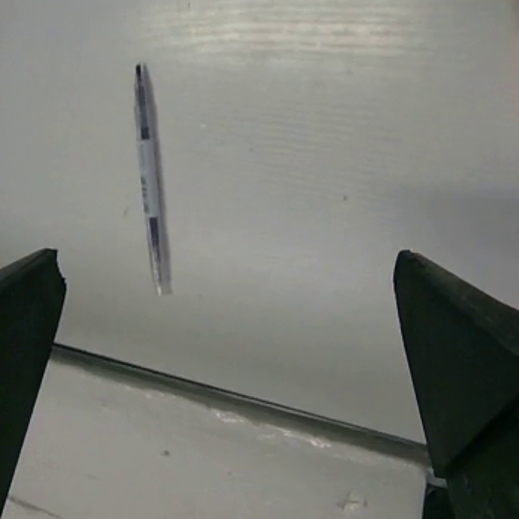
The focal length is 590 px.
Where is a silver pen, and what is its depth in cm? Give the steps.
Position in the image: (150, 180)
Edges: (140, 63), (162, 294)
Size in the image = √((162 - 140)² + (294 - 63)²) = 232 px
True size ≈ 14.7 cm
Depth = focal length × true size / size in the image = 590 × 14.7 / 232 = 37.4 cm
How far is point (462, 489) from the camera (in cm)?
10.0
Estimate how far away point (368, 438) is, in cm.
34.4
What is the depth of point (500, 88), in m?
0.28
